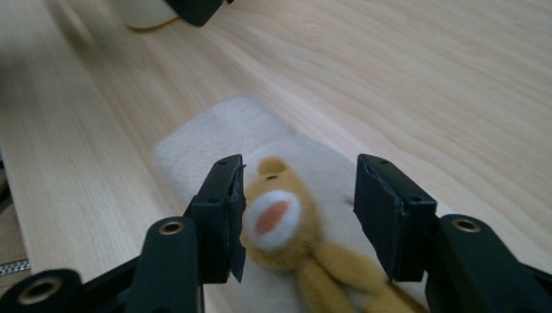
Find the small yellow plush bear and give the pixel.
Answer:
[285,227]

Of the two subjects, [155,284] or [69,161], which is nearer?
[155,284]

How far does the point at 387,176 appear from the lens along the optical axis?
0.08 metres

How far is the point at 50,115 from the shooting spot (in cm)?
23.1

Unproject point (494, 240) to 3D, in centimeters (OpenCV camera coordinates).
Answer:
(4.7, 1.8, 6.1)

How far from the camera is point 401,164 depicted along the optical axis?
186 millimetres

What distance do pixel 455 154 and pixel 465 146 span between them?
0.01 meters

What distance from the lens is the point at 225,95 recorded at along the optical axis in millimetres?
231

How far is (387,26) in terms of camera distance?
26.9cm

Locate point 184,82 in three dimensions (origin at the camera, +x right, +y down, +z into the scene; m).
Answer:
(-0.078, -0.063, 0.243)

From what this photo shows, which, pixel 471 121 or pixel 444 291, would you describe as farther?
pixel 471 121

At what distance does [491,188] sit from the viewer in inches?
6.81

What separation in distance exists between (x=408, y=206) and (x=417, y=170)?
128mm

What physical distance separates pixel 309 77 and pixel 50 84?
0.23 metres

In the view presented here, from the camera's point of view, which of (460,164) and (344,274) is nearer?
(344,274)

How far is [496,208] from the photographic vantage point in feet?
0.55

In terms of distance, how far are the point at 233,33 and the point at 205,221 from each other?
0.25 meters

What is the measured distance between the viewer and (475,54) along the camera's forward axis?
0.24 metres
